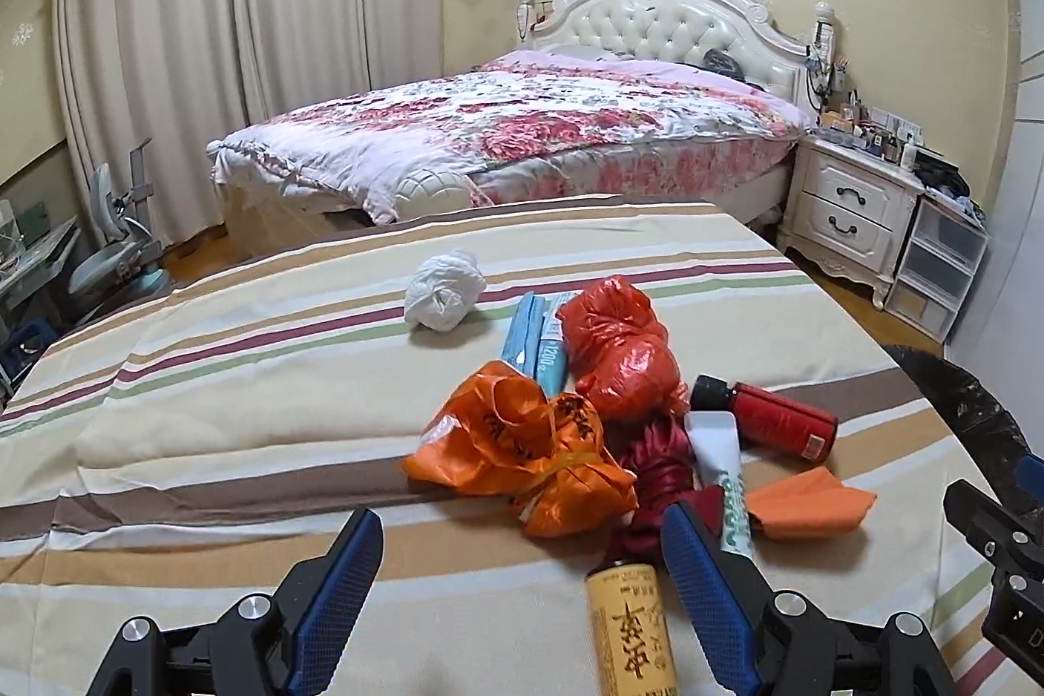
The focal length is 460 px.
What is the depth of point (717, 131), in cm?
91.8
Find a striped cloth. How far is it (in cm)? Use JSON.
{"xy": [218, 418], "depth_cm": 21.3}
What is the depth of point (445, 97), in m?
1.04
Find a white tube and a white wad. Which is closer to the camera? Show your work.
White tube: pixel (723, 478), depth ≈ 15.8 cm
White wad: pixel (444, 289), depth ≈ 24.2 cm
Comparison: 15.8 < 24.2
Closer: white tube
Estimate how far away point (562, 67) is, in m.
1.76
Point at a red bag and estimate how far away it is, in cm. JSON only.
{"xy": [619, 352], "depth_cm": 19.1}
